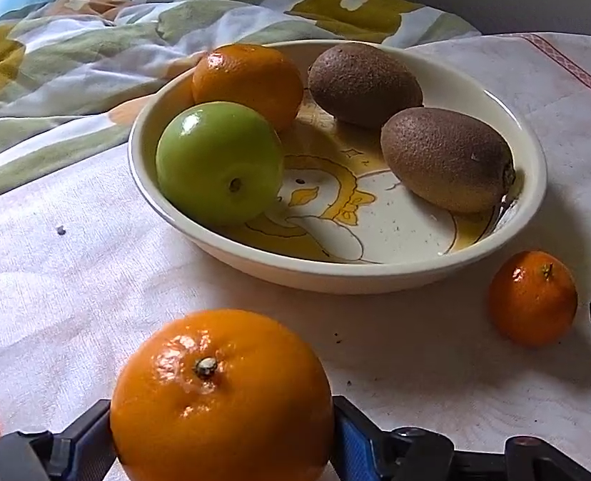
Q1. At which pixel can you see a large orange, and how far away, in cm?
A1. [222, 419], 11 centimeters

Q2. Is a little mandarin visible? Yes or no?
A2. yes

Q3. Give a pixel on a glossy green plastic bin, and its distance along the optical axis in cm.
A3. glossy green plastic bin not visible

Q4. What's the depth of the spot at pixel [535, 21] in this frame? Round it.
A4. 91 centimeters

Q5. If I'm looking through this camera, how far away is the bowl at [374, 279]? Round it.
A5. 19 centimeters

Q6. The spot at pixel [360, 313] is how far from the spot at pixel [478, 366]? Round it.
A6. 5 centimeters

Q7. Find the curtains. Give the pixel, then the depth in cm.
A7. not in view

